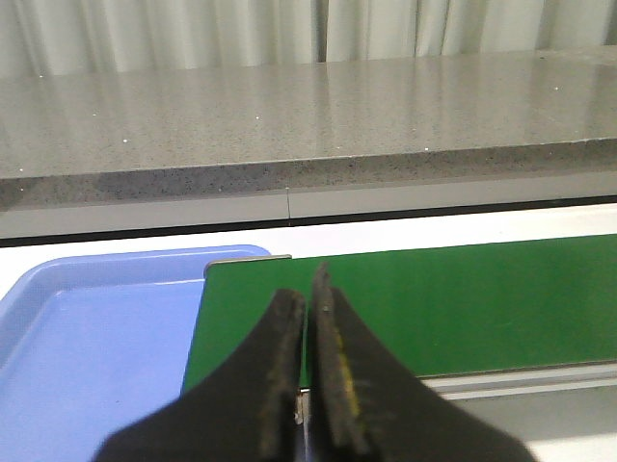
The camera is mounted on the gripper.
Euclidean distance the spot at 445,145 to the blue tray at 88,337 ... 46.3cm
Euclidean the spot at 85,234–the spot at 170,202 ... 12.2cm
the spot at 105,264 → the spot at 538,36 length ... 106.8cm
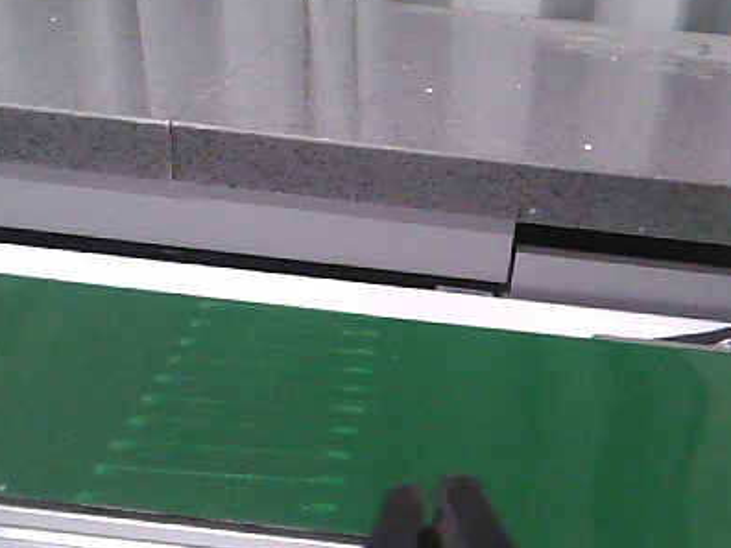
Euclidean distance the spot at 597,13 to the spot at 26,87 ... 72.8cm
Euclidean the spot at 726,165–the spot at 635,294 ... 10.2cm
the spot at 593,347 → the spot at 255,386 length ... 15.0cm
